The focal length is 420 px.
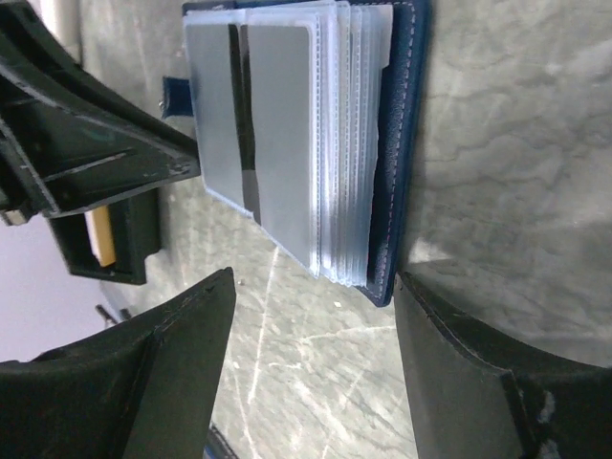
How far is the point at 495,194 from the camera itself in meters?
0.112

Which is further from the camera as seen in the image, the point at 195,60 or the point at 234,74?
the point at 195,60

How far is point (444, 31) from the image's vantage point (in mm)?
111

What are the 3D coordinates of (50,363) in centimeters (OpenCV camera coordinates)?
(-4.1, 2.2, 6.9)

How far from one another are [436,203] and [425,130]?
2.3cm

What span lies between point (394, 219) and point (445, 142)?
0.100 feet

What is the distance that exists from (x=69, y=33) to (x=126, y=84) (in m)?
0.139

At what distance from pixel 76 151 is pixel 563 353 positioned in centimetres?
23.8

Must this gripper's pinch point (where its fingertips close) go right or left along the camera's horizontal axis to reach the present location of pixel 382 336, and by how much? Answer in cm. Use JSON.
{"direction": "right", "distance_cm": 2.9}

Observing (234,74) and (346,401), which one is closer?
(234,74)

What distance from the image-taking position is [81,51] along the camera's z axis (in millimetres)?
452

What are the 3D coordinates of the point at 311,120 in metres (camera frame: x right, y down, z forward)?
(0.002, -0.035, 0.133)

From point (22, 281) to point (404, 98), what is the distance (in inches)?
33.81

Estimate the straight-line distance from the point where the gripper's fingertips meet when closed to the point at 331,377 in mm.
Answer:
88

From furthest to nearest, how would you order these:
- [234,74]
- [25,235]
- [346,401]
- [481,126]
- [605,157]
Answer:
1. [25,235]
2. [346,401]
3. [234,74]
4. [481,126]
5. [605,157]

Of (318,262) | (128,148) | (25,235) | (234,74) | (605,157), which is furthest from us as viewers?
(25,235)

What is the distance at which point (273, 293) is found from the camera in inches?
9.44

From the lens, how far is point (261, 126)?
0.170 m

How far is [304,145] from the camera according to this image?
0.141 meters

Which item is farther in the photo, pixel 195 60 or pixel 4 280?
pixel 4 280

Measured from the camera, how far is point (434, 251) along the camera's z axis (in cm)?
13.5

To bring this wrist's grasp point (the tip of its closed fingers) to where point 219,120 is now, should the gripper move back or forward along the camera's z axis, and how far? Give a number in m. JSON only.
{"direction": "forward", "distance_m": 0.058}

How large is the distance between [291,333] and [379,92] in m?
0.154

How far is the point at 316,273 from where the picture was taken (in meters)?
0.158

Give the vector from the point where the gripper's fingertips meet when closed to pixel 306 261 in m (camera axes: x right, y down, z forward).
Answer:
(-0.002, -0.006, 0.011)

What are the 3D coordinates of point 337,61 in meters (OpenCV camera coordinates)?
(0.009, -0.049, 0.120)

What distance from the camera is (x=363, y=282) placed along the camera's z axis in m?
0.153
